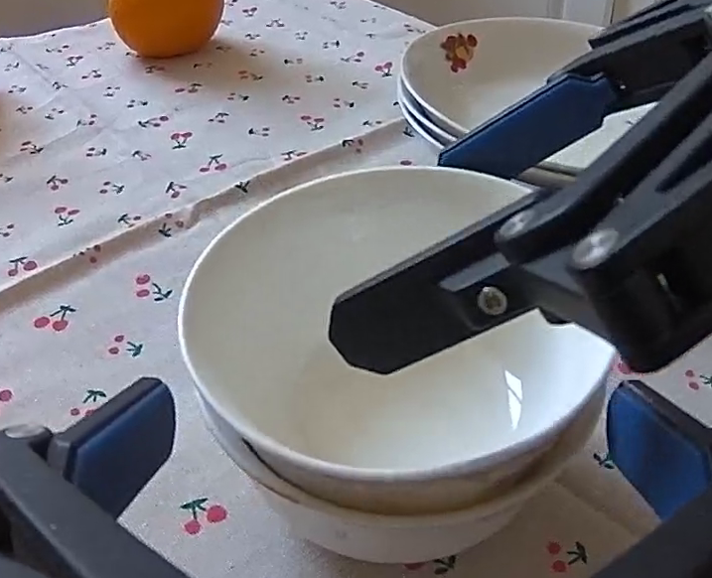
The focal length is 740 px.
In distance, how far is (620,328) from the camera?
0.298 ft

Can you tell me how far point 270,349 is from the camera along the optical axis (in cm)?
18.9

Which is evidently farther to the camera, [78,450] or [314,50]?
[314,50]

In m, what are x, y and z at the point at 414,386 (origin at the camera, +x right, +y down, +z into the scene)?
(0.015, 0.026, 0.194)

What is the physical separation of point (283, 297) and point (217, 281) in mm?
20

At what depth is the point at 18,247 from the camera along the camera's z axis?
313 mm

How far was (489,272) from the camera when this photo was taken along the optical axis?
0.124 m

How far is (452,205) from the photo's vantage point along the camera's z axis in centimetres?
20.5

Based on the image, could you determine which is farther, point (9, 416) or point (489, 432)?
point (9, 416)

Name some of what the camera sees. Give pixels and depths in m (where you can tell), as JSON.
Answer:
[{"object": "worktop", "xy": [82, 183], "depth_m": 0.356}, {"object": "stacked bowls", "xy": [392, 389]}]

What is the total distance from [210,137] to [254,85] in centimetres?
7.3

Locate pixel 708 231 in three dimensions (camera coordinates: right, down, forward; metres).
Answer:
(0.045, -0.007, 0.086)

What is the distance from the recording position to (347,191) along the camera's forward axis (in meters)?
0.203

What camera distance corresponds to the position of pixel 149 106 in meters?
0.423

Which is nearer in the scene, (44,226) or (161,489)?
(161,489)

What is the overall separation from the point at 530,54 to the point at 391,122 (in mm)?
99

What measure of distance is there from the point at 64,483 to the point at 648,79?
0.562 feet

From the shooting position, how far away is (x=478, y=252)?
0.128 meters
